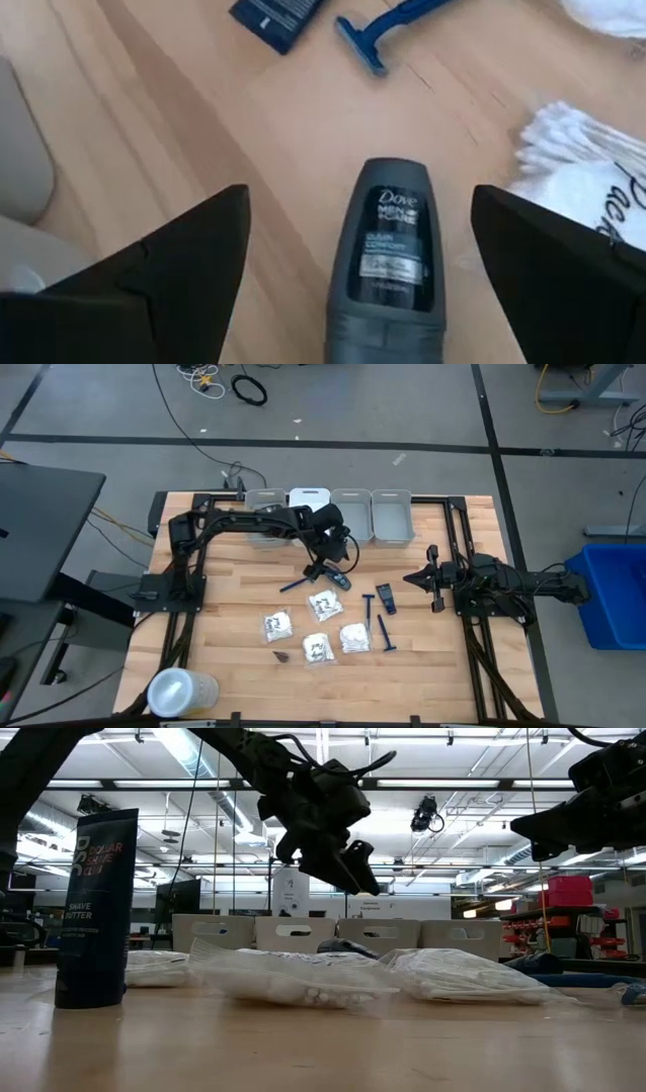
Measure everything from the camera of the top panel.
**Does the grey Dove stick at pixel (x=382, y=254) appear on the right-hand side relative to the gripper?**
yes

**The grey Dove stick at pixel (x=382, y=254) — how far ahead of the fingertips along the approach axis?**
4.8 cm

